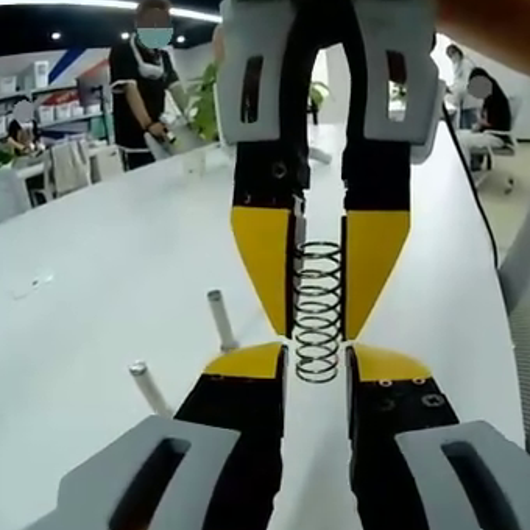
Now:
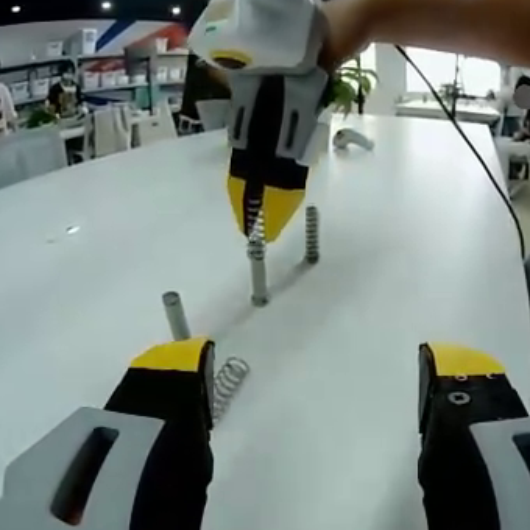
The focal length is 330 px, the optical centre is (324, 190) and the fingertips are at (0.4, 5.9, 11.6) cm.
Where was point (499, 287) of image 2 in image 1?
[474, 298]
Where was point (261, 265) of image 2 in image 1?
[221, 307]
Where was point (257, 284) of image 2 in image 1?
[223, 329]
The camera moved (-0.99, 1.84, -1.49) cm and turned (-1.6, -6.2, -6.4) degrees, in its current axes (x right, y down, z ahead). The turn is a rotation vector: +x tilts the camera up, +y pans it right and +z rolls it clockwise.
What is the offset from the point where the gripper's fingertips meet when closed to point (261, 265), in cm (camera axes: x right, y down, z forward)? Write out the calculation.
In image 1: (221, 307)
Lens distortion: too large to triangulate
Depth ≈ 25.7 cm
Right of the camera ≈ -5.1 cm
Down from the camera ≈ 6.0 cm
Offset = (right, down, depth) − fingertips = (-5.1, 6.0, 25.7) − (0.4, 5.9, 11.6) = (-5.5, 0.1, 14.1) cm
Between the fingers? no
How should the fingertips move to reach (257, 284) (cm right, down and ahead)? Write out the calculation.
In image 1: (223, 329)
Lens distortion: too large to triangulate
Depth ≈ 26.2 cm
Right of the camera ≈ -5.5 cm
Down from the camera ≈ 7.8 cm
Offset = (right, down, depth) − fingertips = (-5.5, 7.8, 26.2) − (0.4, 5.9, 11.6) = (-5.9, 1.9, 14.6) cm
Between the fingers? no
